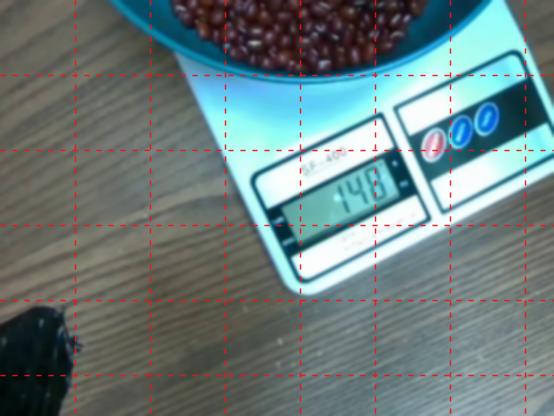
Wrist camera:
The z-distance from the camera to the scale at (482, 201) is 26.8 cm.
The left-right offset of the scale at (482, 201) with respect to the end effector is 6.6 cm to the right.
